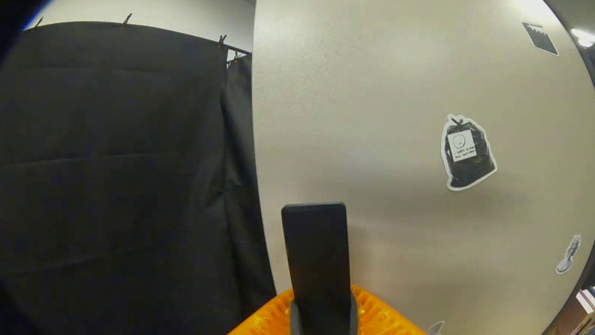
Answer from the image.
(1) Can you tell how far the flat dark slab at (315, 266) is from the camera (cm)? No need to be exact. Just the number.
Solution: 12
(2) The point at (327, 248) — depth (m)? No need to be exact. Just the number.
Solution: 0.12
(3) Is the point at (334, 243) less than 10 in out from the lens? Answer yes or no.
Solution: yes
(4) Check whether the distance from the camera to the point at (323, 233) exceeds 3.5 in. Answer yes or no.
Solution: yes
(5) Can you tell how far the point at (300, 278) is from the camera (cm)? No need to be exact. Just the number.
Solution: 12
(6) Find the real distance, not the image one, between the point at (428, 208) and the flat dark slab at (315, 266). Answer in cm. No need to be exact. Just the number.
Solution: 9
